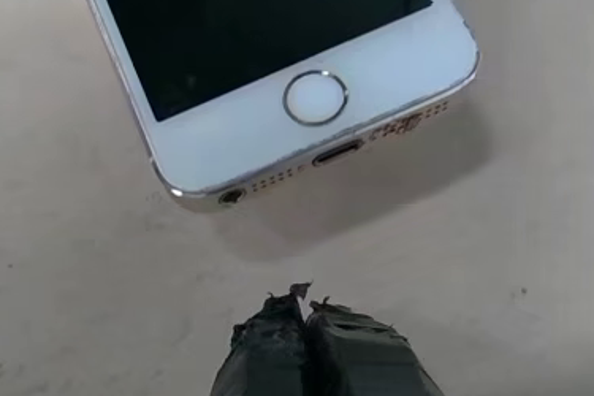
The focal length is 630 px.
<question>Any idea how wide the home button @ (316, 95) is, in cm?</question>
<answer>1.1 cm</answer>
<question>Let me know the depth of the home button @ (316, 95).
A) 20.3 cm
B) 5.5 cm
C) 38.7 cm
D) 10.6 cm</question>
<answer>D) 10.6 cm</answer>
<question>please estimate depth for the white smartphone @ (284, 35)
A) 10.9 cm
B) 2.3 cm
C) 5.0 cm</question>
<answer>A) 10.9 cm</answer>
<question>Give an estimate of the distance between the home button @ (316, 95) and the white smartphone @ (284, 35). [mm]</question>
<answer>13 mm</answer>
